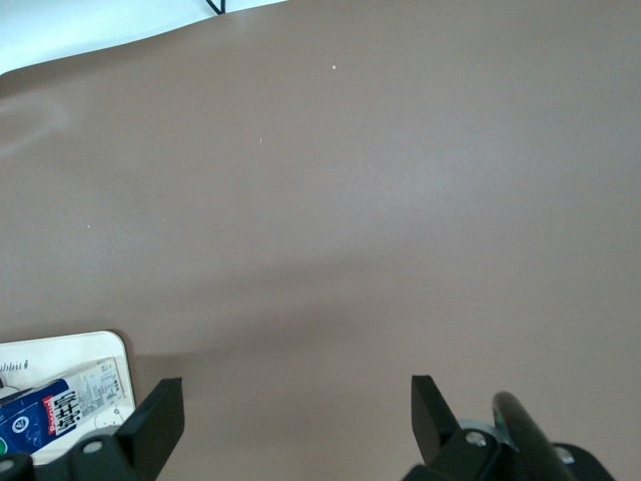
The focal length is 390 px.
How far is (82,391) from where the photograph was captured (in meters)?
0.567

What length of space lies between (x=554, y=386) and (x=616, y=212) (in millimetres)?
271

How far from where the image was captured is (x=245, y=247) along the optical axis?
2.028ft

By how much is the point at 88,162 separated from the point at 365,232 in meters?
0.471

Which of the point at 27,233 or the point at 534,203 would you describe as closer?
the point at 534,203

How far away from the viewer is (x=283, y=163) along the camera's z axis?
60.1 cm

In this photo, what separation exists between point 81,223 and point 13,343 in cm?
24.6

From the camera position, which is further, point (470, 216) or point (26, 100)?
point (26, 100)

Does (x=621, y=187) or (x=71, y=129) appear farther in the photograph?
(x=71, y=129)

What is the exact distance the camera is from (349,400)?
0.617 m

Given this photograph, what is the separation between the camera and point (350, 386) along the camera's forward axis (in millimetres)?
615

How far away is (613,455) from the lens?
1.893ft

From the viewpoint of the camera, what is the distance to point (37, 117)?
64.3cm

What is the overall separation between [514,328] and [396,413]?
0.225 m

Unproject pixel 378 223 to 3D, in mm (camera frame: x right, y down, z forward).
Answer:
(84, -28, 592)

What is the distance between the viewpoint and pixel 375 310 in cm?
60.2

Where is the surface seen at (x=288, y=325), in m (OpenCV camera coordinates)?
(-0.054, 0.133, 0.620)
